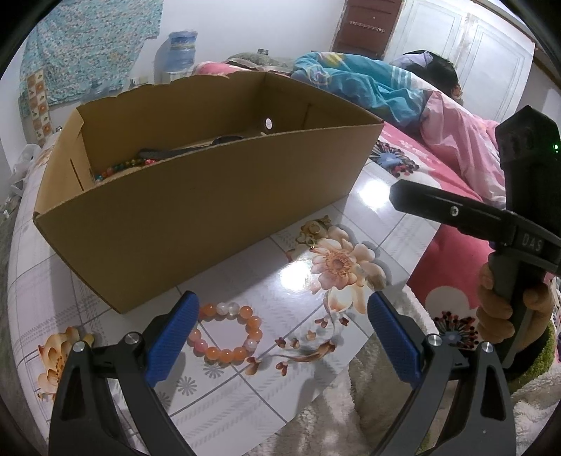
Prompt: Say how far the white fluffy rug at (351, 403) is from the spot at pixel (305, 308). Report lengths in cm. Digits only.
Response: 12.4

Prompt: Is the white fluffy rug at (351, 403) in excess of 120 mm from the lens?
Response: Yes.

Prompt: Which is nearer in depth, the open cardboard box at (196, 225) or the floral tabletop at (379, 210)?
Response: open cardboard box

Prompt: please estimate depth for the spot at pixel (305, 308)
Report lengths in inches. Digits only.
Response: 6.8

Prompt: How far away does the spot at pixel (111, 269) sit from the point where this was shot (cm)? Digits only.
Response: 9.7

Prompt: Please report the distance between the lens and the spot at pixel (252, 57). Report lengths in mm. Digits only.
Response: 653

